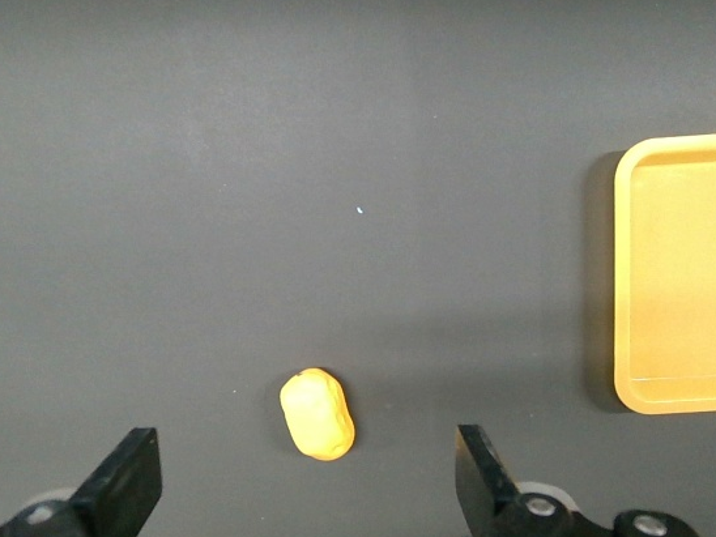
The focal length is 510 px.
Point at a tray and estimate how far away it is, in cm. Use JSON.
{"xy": [690, 275], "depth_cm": 49.6}
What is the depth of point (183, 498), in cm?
54.5
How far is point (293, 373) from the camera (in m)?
0.525
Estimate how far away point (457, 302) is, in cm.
51.0
